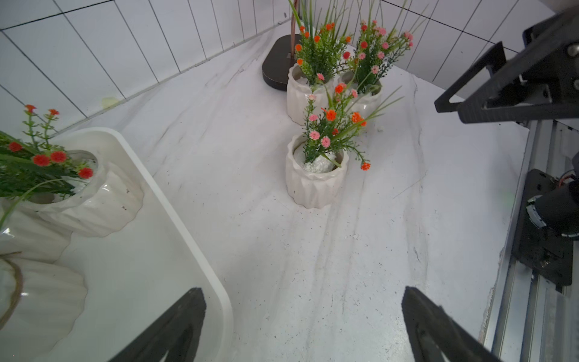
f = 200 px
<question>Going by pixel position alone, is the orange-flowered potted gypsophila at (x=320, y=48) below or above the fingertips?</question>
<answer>Above</answer>
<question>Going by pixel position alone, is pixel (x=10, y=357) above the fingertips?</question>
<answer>No</answer>
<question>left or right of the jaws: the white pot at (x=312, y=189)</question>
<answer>Right</answer>
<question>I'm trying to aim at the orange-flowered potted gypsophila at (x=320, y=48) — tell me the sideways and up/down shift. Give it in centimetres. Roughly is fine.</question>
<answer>Right by 3 centimeters; up by 12 centimeters</answer>
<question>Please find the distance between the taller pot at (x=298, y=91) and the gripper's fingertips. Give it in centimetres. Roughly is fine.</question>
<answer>Approx. 33 centimeters</answer>
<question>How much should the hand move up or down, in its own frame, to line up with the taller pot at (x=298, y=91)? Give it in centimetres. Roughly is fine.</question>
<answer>Up by 6 centimeters</answer>
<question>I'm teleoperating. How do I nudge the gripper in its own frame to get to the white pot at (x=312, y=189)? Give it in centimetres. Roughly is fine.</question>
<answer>Right by 2 centimeters; down by 5 centimeters; forward by 19 centimeters</answer>
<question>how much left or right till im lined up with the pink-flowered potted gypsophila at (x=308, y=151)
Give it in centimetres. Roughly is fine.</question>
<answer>Right by 1 centimeter</answer>
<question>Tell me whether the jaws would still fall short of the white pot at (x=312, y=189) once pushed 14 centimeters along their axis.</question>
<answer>Yes</answer>
